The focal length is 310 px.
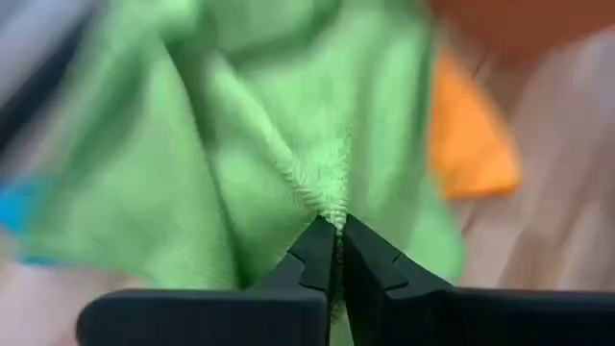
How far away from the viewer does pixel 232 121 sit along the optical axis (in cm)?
15.7

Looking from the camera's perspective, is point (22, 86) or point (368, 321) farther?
point (22, 86)

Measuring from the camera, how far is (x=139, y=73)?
0.546ft

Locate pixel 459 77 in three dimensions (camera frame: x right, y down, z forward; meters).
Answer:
(0.120, -0.078, 0.246)

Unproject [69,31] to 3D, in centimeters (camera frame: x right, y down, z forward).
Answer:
(-16.5, -9.9, 21.1)

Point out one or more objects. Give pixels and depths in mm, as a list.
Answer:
- orange towel (470, 135): 232 mm
- green towel (240, 144): 152 mm

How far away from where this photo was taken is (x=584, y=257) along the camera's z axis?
26.1 centimetres

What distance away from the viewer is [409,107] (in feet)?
0.590

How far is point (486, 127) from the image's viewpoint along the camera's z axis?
23.4 cm

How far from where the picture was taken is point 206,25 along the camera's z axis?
175 mm

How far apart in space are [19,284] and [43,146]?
0.086 meters

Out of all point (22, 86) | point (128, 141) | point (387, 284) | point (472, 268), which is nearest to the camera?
point (387, 284)

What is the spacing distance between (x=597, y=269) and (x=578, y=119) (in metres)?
0.132

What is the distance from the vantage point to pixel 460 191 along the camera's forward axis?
22.5cm

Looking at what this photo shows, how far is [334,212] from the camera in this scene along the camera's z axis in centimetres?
10.1

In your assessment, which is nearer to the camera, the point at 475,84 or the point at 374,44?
the point at 374,44

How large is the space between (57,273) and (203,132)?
0.438 feet

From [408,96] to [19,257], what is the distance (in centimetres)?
25.5
